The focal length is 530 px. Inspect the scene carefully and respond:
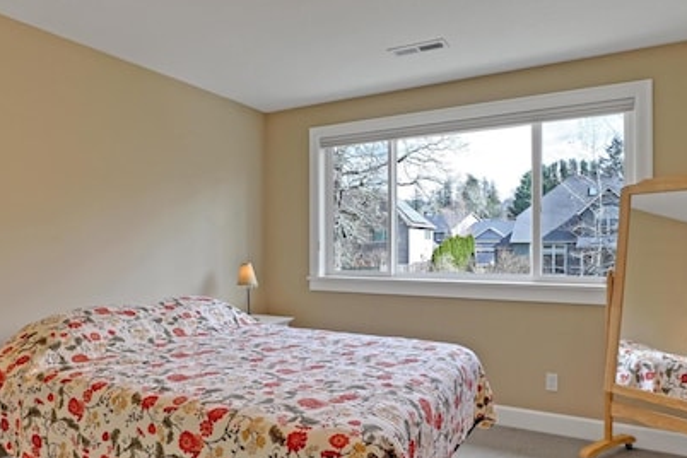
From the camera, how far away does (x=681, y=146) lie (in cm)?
336

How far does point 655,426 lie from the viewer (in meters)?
3.05

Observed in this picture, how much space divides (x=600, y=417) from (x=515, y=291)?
97cm

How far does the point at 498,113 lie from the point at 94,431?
323 centimetres

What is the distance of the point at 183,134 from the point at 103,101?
0.71m

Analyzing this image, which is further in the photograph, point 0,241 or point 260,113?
point 260,113

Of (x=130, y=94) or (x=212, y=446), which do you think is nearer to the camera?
(x=212, y=446)

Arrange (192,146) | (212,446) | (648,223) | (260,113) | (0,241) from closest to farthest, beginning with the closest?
(212,446)
(0,241)
(648,223)
(192,146)
(260,113)

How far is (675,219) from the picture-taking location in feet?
10.4

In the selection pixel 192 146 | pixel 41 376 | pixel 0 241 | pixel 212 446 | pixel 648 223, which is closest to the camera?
pixel 212 446

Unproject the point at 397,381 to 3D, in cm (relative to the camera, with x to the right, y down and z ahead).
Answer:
(22, 65, 223)

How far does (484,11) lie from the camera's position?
2870 mm

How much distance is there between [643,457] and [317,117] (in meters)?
3.41

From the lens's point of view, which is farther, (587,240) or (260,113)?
(260,113)

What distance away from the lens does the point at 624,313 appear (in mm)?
3265

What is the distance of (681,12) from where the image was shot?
9.72ft

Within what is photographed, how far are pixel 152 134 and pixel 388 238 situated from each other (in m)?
2.01

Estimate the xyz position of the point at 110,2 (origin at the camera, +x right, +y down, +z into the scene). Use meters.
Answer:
(-1.20, -1.16, 2.68)

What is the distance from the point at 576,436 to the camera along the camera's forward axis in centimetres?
355

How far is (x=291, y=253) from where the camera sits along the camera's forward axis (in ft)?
15.4

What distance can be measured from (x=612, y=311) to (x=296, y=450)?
241cm

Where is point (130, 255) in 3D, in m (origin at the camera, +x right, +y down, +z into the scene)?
(-1.45, 0.18, 3.48)

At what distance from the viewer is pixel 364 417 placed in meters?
1.77
